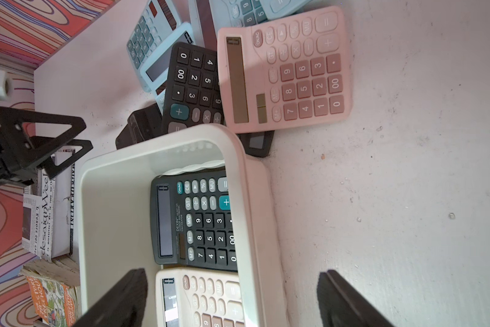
The light blue calculator at pixel x=159, y=29 is staying where it is; to get the pink calculator at pixel x=283, y=60 there, must it go farther from the camera or closer to it? Answer: farther
Which direction must the light blue calculator at pixel x=159, y=29 be moved, horizontally, to be centred in the photograph? Answer: right
For the black calculator at pixel x=192, y=233 to end up at the pink calculator at pixel x=283, y=60, does it shift right or left? Answer: right
